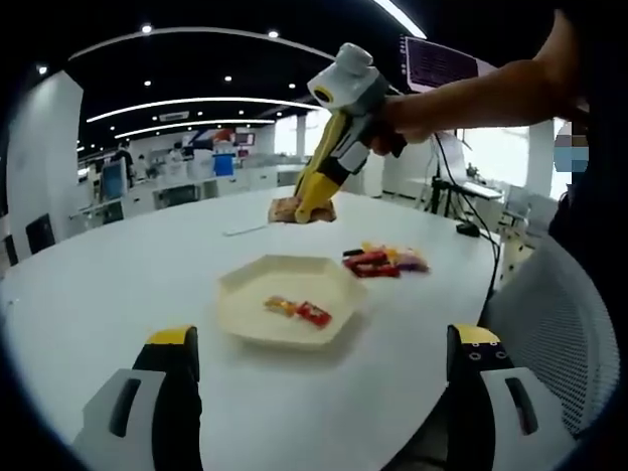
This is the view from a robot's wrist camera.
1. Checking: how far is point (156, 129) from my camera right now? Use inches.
That's 181.2in.
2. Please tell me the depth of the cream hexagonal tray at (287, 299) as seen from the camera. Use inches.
Around 12.2in.
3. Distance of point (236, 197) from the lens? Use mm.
Looks like 1063mm.
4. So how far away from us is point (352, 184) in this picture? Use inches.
Approximately 165.1in.
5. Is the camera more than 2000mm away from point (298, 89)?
yes
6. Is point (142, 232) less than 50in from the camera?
yes
